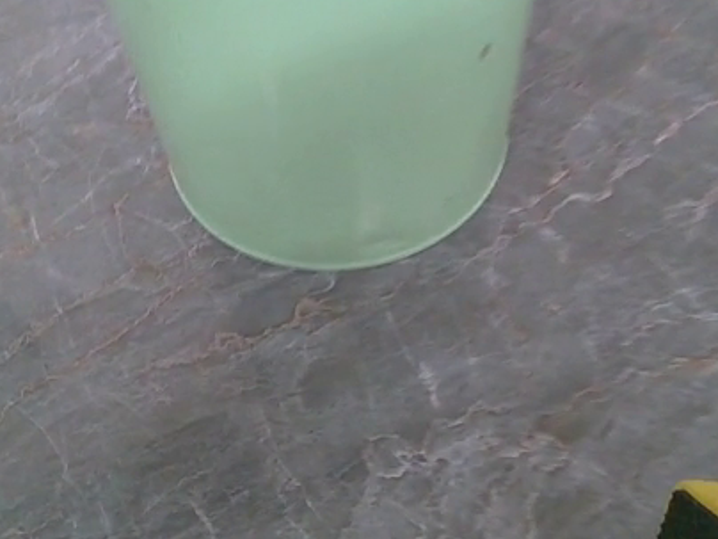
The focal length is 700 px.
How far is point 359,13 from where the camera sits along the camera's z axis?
0.124 meters

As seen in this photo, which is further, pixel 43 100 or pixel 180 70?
pixel 43 100

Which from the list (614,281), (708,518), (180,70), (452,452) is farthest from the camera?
(614,281)

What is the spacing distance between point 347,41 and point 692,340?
0.116m

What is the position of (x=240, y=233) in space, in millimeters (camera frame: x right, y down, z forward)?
(-33, -10, 190)

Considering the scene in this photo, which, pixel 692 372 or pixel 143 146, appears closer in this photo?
pixel 692 372

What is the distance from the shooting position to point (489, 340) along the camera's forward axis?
0.181 meters

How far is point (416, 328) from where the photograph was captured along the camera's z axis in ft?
0.601

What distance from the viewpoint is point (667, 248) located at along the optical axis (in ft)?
0.635

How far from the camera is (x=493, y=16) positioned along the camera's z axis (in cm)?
14.2

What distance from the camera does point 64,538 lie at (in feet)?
0.515

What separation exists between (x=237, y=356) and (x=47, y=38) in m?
0.157

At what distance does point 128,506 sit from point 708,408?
0.454ft

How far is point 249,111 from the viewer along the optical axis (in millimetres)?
146

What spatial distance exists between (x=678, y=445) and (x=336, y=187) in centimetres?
9.9

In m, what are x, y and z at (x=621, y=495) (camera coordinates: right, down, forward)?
(0.058, 0.050, 0.160)

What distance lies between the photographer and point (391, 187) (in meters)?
0.169

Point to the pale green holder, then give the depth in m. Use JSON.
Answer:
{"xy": [333, 29], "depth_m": 0.126}
